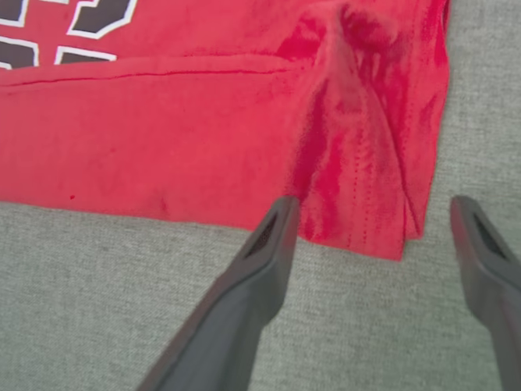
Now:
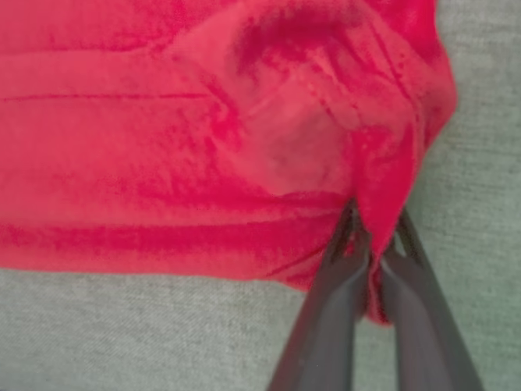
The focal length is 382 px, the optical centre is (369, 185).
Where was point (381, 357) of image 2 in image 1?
out of view
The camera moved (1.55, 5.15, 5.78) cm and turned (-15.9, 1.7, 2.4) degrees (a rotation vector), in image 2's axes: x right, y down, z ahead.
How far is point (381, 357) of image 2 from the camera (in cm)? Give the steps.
In image 1: out of view, so can't triangulate
Depth ≈ 10.6 cm
